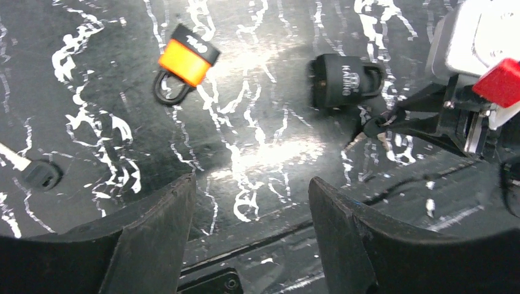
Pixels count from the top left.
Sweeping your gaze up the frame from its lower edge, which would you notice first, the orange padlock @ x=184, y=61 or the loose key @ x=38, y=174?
The loose key.
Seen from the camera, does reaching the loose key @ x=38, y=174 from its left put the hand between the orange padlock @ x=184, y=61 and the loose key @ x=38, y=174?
No.
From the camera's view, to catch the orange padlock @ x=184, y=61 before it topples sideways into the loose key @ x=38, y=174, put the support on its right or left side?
Left.
